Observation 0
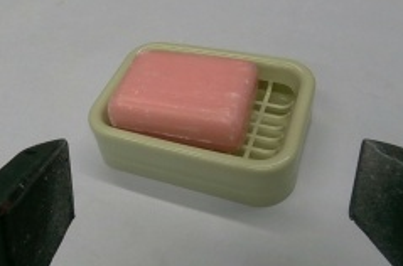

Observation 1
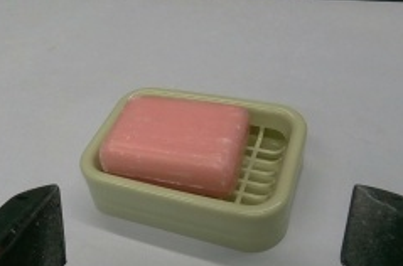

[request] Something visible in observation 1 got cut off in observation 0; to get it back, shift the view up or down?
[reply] up
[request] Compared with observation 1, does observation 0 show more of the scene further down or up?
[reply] down
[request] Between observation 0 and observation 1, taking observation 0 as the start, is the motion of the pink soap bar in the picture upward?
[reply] no
